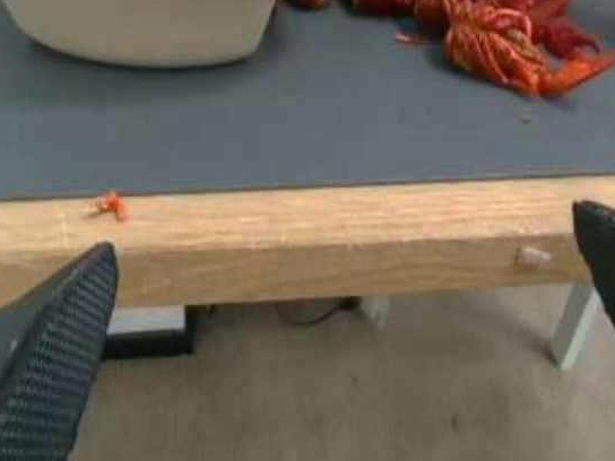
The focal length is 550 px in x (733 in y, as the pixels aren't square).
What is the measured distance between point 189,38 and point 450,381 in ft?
3.377

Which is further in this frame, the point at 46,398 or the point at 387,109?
the point at 387,109

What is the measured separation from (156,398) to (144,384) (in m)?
0.041

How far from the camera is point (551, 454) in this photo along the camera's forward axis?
1.085 m

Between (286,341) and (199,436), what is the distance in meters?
0.249

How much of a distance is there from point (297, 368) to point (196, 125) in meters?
0.952

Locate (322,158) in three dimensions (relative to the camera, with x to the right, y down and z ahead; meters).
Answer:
(0.007, -0.023, 0.236)

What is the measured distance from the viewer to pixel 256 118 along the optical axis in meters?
0.253

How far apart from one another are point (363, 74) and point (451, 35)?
5.0 cm

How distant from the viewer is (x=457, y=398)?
115.1 centimetres

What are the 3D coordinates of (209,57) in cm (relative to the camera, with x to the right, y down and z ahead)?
(-4.8, -6.4, 27.2)

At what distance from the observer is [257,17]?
26.6cm

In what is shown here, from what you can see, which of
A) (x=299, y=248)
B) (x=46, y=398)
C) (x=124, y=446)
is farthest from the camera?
(x=124, y=446)

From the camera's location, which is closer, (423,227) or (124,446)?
(423,227)

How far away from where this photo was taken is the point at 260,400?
110.6 centimetres

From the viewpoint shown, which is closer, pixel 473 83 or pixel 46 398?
pixel 46 398

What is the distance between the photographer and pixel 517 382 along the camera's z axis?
3.911 feet

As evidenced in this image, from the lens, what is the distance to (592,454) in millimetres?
1095

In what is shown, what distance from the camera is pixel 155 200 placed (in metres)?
0.210

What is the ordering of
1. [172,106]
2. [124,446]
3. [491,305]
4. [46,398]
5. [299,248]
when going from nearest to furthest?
[46,398] < [299,248] < [172,106] < [124,446] < [491,305]

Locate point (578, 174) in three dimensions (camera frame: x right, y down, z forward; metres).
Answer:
(0.119, -0.018, 0.243)

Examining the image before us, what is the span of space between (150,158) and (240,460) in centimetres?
86.3

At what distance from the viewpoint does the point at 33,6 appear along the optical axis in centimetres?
25.1
